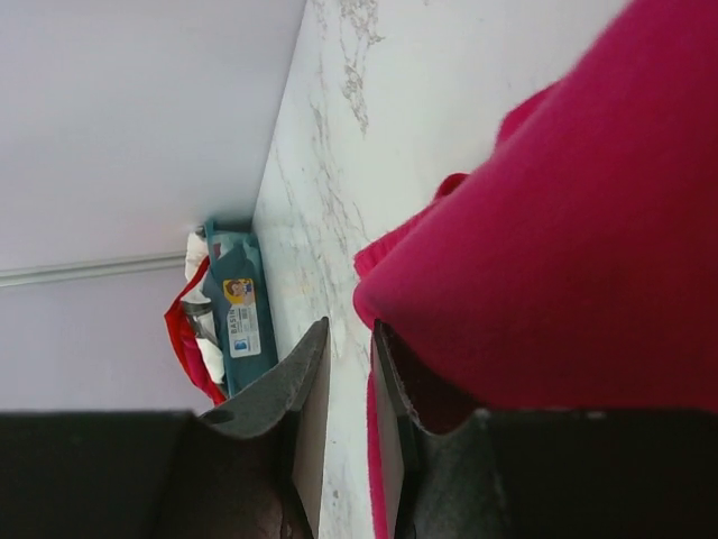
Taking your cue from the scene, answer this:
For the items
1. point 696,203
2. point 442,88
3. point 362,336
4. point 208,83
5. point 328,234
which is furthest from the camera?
point 208,83

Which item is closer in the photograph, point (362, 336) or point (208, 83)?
point (362, 336)

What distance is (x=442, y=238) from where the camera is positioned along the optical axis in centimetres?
10.9

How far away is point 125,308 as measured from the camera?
0.901 metres

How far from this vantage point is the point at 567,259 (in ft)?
0.272

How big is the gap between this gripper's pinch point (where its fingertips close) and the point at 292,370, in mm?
52

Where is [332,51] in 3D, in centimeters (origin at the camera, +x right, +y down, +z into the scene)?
(-1.6, -14.4, 28.6)

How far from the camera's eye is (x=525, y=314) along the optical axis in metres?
0.091

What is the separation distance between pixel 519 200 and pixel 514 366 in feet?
0.117

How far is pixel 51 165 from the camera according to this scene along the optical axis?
48.2 centimetres

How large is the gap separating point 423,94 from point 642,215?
13.3 cm

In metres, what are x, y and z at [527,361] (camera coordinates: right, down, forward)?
(0.036, 0.019, 0.093)

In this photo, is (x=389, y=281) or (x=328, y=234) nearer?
(x=389, y=281)

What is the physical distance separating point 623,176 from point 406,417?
0.055 meters

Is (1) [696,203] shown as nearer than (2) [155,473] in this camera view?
No

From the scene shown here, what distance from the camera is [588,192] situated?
79 millimetres

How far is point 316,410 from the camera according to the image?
8.2 cm

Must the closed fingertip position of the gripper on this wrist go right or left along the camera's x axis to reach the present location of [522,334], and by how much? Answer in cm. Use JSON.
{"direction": "right", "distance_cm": 3.7}

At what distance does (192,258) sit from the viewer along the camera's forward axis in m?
0.839

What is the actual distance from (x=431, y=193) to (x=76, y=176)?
0.498 metres

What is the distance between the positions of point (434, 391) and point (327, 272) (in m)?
0.288

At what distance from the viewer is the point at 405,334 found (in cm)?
12.5

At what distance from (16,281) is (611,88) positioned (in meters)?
1.039

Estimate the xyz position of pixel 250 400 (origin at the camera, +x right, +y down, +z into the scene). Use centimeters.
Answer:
(-2.0, 2.4, 8.2)

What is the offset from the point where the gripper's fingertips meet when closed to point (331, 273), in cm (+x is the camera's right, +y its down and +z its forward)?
(-1.9, -1.8, 20.8)

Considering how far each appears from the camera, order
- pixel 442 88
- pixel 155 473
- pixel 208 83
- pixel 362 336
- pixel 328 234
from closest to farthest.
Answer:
pixel 155 473 < pixel 442 88 < pixel 362 336 < pixel 328 234 < pixel 208 83

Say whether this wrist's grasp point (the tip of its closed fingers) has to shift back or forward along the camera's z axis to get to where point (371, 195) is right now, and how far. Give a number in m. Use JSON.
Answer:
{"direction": "forward", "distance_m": 0.107}
